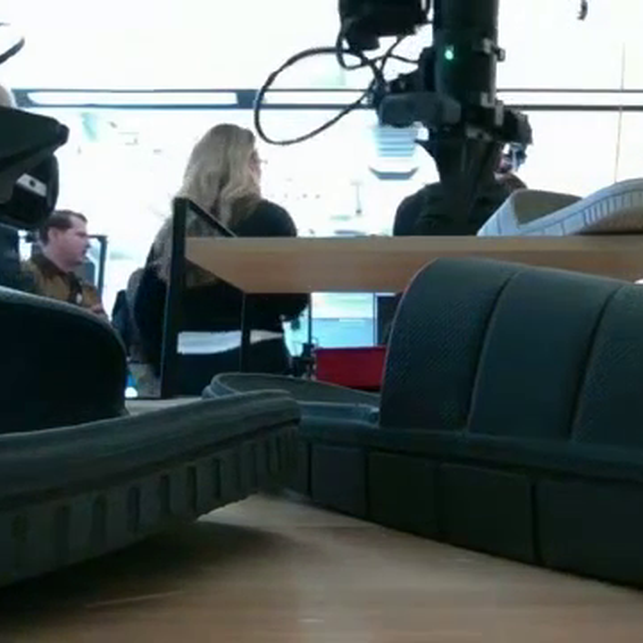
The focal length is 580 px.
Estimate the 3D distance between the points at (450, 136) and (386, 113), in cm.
6.5
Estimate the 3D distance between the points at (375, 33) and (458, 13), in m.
0.075
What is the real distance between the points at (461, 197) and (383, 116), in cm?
10.7
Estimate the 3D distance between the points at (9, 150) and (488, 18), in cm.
36.3
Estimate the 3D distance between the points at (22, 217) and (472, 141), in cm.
34.6
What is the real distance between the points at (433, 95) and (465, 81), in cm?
7.0
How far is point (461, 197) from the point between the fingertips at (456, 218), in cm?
2.4
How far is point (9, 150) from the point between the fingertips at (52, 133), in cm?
2.6
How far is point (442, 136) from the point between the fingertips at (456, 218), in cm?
7.8
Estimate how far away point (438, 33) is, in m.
0.481
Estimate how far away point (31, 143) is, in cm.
34.8
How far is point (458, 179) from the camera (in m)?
0.508
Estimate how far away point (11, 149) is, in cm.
34.6
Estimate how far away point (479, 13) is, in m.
0.469
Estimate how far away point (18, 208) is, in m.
0.441
